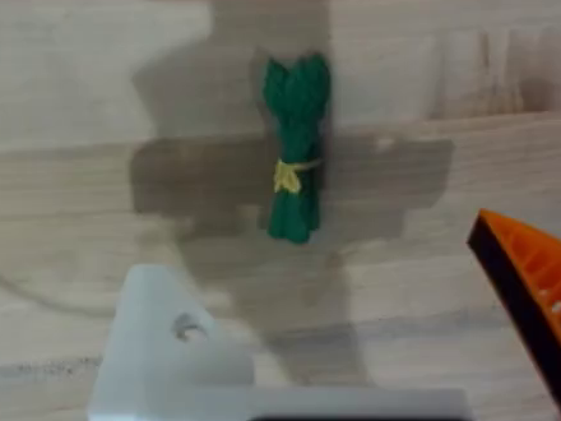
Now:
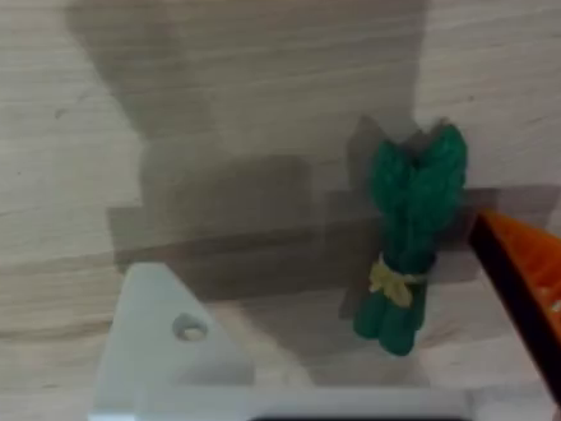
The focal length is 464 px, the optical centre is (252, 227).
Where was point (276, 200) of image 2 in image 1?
[200, 109]
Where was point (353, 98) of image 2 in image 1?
[249, 31]
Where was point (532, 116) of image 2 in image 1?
[376, 55]
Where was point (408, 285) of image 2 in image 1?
[296, 172]
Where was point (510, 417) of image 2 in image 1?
[420, 353]
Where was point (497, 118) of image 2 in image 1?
[351, 54]
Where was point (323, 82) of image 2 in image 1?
[227, 17]
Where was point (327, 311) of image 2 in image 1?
[246, 217]
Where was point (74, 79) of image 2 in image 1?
[63, 4]
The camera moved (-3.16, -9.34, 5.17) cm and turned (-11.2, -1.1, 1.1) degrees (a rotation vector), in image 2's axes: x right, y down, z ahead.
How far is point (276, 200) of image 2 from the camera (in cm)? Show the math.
In image 1: (200, 109)
Lens distortion: small
With the camera's turn undone = (200, 109) rotated by (11.2, 1.1, -1.1) degrees = (202, 7)
Disparity in y = 7 - 200 = -193 px
Pixels from centre = 7 - 227 = -220 px
Depth = (focal length * move down - pixels from centre * move ahead) / disparity = (464 * (-9.34) - (-220) * 5.17) / (-193) = (-4333.76 - (-1137.4)) / (-193) = -3196.36 / (-193) = 16.6 cm
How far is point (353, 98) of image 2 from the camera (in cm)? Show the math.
In image 1: (249, 31)
Lens distortion: small
With the camera's turn undone = (249, 31) rotated by (11.2, 1.1, -1.1) degrees = (253, -87)
Disparity in y = -87 - 98 = -185 px
Pixels from centre = -87 - 227 = -314 px
Depth = (focal length * move down - pixels from centre * move ahead) / disparity = (464 * (-9.34) - (-314) * 5.17) / (-185) = (-4333.76 - (-1623.38)) / (-185) = -2710.38 / (-185) = 14.7 cm
